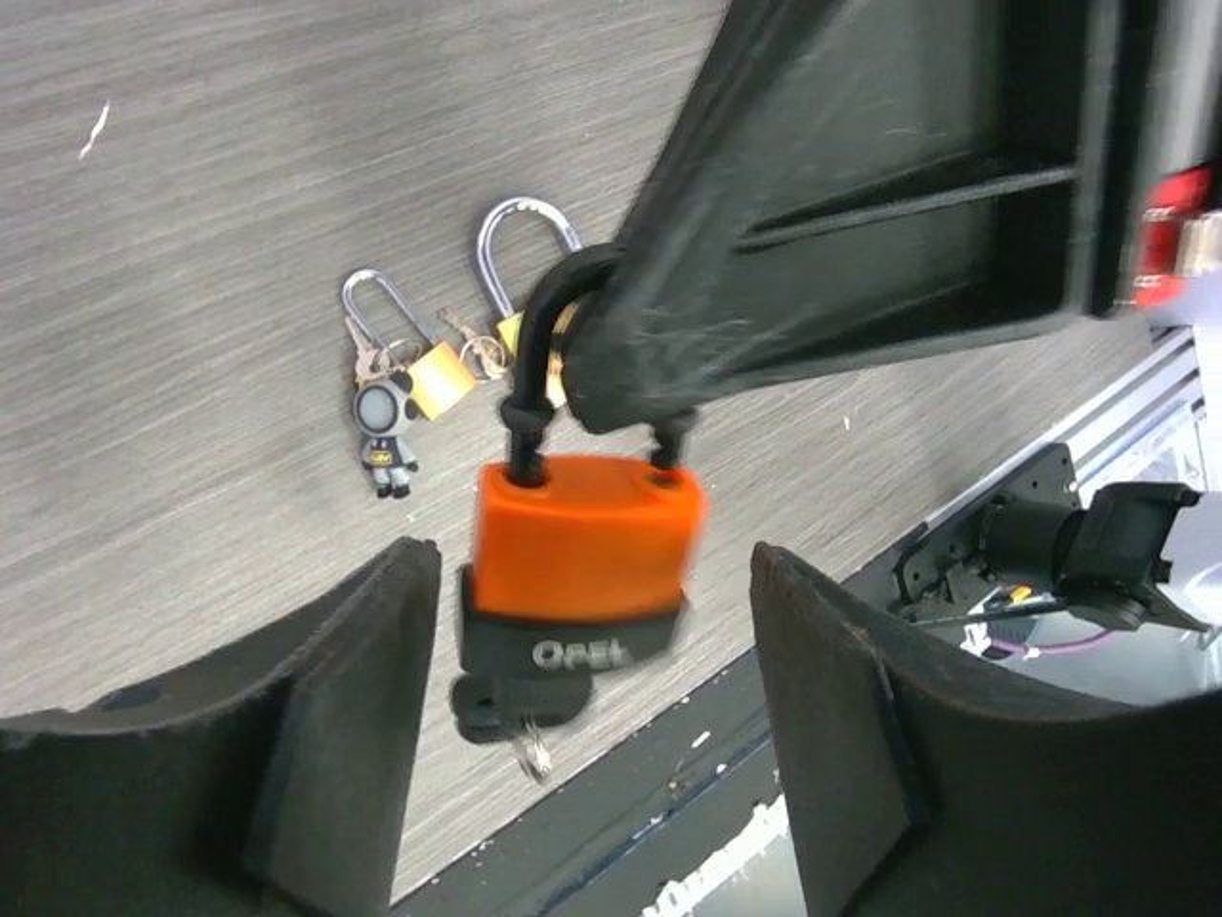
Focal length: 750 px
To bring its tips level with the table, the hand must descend nine inches.
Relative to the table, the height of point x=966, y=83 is eleven inches.
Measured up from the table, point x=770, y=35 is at eleven inches.
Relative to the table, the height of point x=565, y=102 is zero inches.
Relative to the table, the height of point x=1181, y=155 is twelve inches.
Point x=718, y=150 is eleven inches above the table.
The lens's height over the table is fourteen inches.
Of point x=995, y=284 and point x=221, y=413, point x=221, y=413 is lower.
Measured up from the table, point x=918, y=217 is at eleven inches.
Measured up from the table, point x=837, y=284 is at eleven inches.
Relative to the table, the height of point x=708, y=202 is eleven inches.
